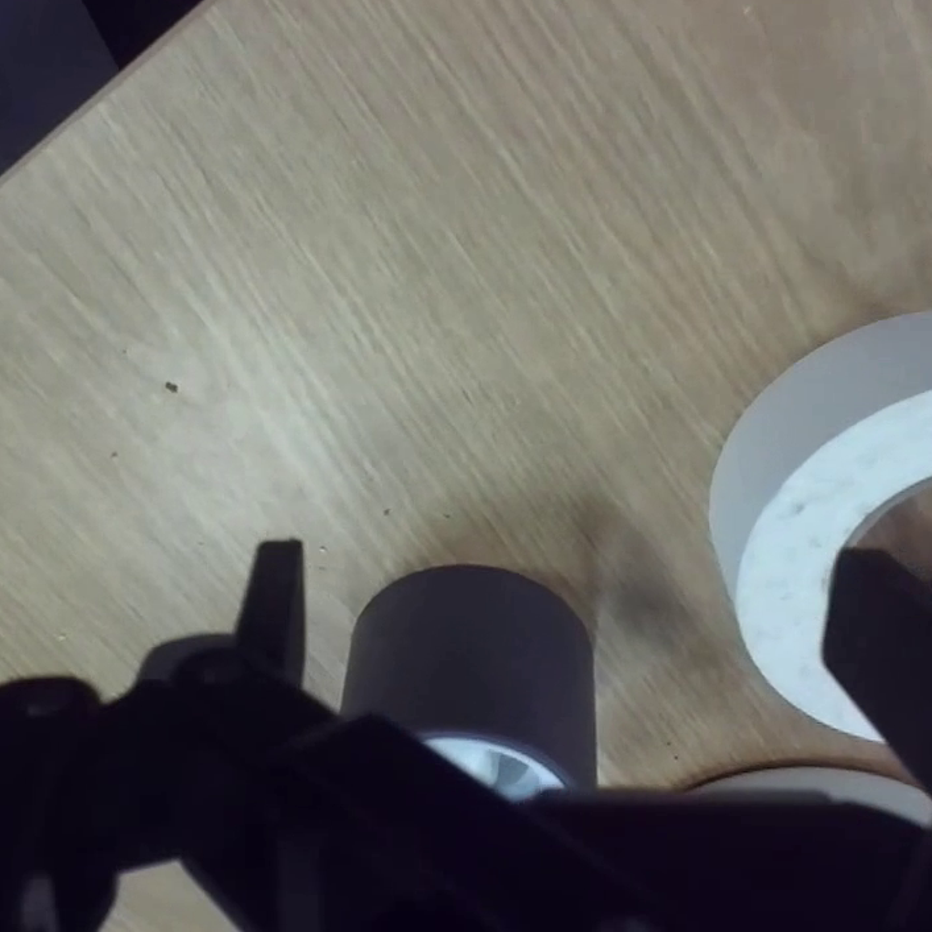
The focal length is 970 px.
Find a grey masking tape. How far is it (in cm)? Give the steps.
Pixel: (472, 657)
Endpoints: (355, 620), (593, 695)
Size in pixels = sqrt((593 - 355)^2 + (695 - 620)^2) = 250 px
True size ≈ 9.2 cm
Depth = focal length * true size / size in pixels = 970 * 9.2 / 250 = 35.7 cm
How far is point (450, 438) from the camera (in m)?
0.340
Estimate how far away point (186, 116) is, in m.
0.298
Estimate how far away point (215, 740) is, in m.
0.104
